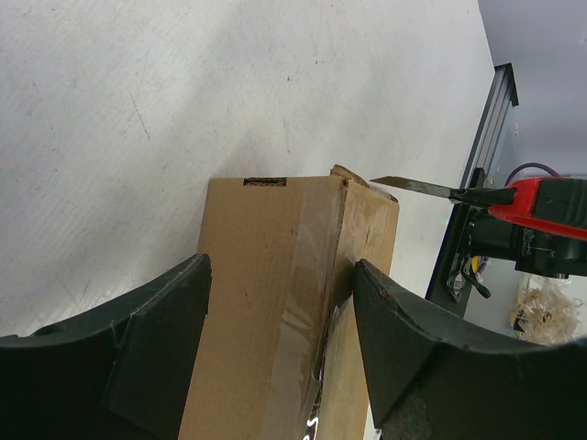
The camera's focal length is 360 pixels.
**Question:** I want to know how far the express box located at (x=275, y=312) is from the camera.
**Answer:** It's about 14.5 centimetres away.

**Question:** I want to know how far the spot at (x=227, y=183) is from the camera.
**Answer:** It's about 19.0 centimetres away.

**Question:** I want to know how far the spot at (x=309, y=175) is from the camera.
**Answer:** It's about 26.6 centimetres away.

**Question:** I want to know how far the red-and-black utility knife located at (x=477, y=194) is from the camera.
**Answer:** It's about 13.2 centimetres away.

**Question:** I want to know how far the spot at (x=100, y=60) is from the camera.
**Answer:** It's about 15.9 centimetres away.

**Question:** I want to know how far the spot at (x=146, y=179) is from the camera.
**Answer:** It's about 17.9 centimetres away.

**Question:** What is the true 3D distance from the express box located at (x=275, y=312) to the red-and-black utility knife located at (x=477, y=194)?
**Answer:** It's about 8.9 centimetres.

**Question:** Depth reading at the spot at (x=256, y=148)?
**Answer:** Approximately 22.8 centimetres.

